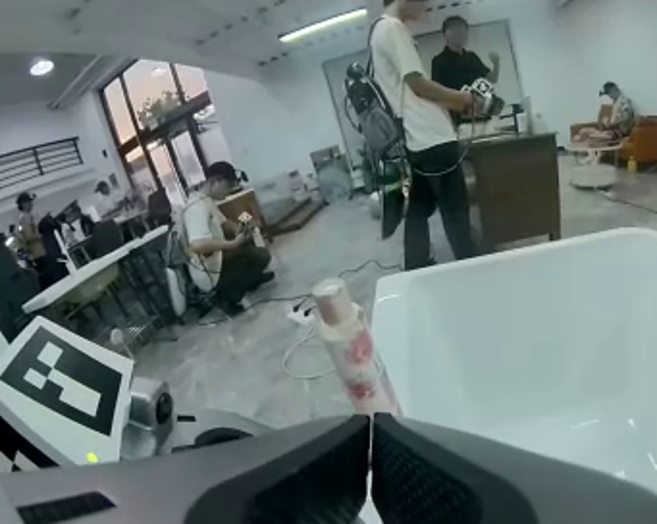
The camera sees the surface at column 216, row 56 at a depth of 3.92 metres.
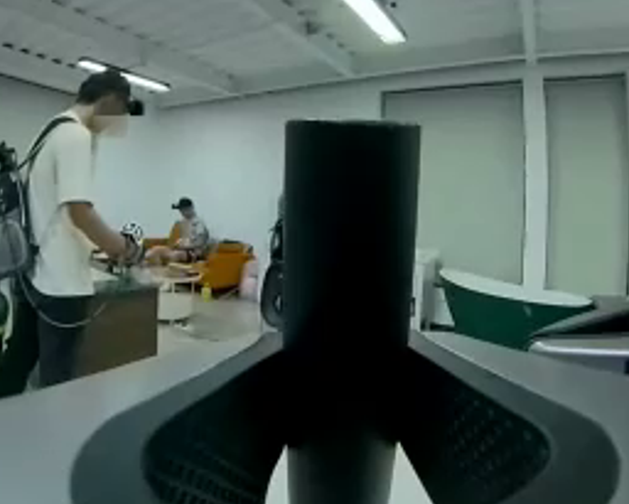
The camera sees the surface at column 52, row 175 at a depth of 1.16 metres.
